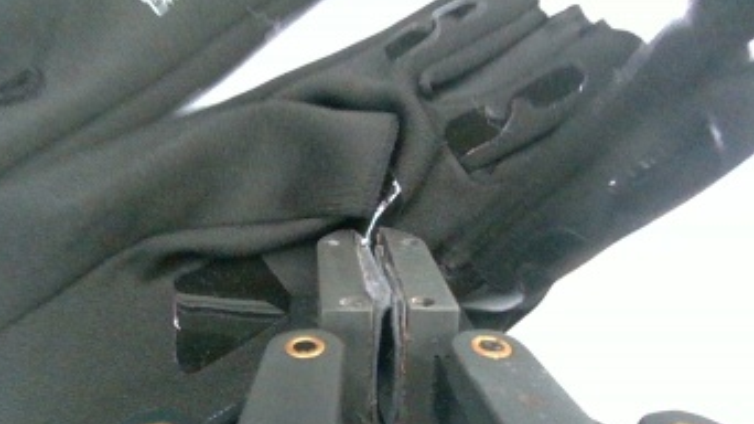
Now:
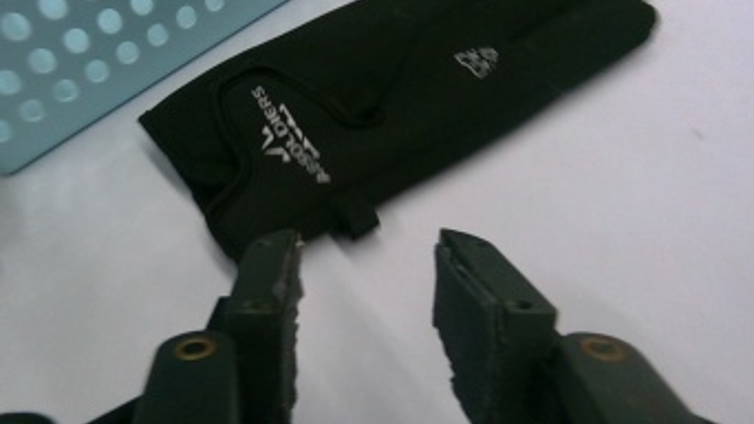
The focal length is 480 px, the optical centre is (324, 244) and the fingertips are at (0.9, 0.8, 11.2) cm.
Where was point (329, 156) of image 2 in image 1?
out of view
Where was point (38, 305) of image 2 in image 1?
out of view
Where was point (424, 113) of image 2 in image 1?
[88, 73]
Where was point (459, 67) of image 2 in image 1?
[137, 3]
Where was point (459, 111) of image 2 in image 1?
[134, 64]
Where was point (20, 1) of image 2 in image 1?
out of view
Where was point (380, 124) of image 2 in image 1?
[33, 94]
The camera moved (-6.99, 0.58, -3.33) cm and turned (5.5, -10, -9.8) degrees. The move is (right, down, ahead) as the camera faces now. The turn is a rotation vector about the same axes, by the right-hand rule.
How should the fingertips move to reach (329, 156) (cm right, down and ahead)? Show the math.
Same point in image 1: out of view, so can't triangulate
Depth by eye ≈ 17.1 cm
Right of the camera = (x - centre x) · depth / focal length = (329 - 324) · 17.1 / 480 = 0.2 cm
Down from the camera = (y - centre y) · depth / focal length = (156 - 244) · 17.1 / 480 = -3.1 cm
From the fingertips = (right, down, depth) - fingertips = (0.2, -3.1, 17.1) - (0.9, 0.8, 11.2) = (-0.7, -3.9, 5.9) cm
Between the fingers? no
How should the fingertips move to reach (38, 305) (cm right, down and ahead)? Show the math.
Same point in image 1: out of view, so can't triangulate
Depth by eye ≈ 17.4 cm
Right of the camera ≈ -10.5 cm
Down from the camera ≈ 2.3 cm
From the fingertips = (right, down, depth) - fingertips = (-10.5, 2.3, 17.4) - (0.9, 0.8, 11.2) = (-11.4, 1.5, 6.2) cm
Between the fingers? no
